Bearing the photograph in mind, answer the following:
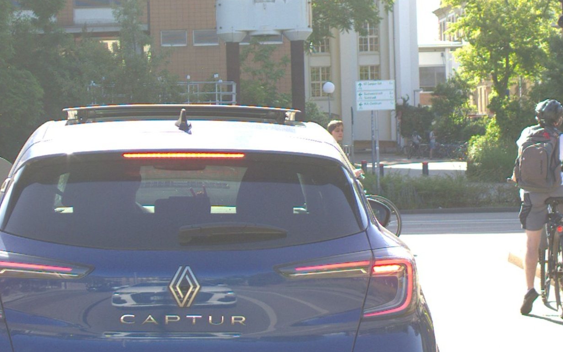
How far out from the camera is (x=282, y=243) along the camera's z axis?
5.01 m

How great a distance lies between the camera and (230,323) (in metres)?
4.89

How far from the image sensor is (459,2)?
259 feet

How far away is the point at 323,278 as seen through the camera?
4904 mm

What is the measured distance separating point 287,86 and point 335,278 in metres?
59.4

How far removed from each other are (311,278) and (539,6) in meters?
72.5

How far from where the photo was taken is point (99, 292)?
4849 mm

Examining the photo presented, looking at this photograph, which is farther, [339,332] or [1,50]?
[1,50]

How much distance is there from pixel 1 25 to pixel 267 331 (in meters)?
48.6

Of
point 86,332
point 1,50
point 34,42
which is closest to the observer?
point 86,332

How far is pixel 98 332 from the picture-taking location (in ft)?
16.0

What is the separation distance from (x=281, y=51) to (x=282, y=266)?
2507 inches

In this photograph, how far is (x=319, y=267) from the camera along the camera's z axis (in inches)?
197

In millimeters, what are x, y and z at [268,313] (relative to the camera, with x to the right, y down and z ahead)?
(-40, 425, 4912)

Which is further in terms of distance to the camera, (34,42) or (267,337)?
(34,42)

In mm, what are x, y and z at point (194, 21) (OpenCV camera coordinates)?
(-4411, -7759, 79289)

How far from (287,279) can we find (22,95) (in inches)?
1936

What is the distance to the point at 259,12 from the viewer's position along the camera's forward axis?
190 ft

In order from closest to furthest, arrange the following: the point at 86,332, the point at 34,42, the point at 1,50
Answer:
1. the point at 86,332
2. the point at 1,50
3. the point at 34,42

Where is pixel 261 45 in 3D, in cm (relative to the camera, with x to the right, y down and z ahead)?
(-86, -555, 6726)

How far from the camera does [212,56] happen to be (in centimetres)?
7938

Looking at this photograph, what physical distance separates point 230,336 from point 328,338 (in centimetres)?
32
